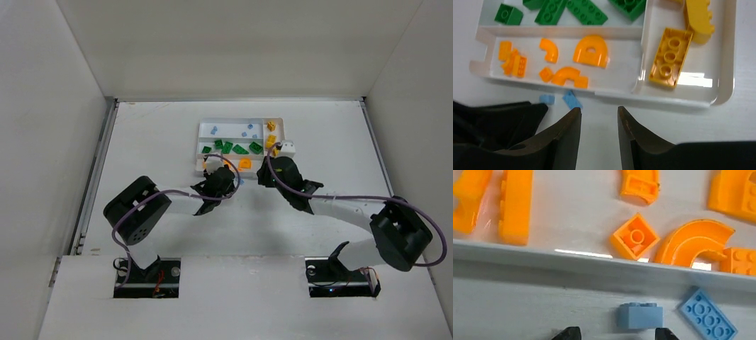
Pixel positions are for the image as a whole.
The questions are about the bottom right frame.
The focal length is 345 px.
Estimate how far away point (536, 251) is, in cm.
11.6
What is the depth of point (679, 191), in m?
0.172
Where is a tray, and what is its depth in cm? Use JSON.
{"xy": [529, 254], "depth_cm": 12.0}
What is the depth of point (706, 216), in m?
0.176
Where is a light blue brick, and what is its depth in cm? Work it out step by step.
Position in the image: (640, 316)
Edges: (638, 302), (640, 330)
Size in the image = sqrt((640 - 638)**2 + (330 - 302)**2) = 28 px
True size ~ 1.2 cm
Distance = focal length * true size / size in the image = 345 * 1.2 / 28 = 14.8 cm
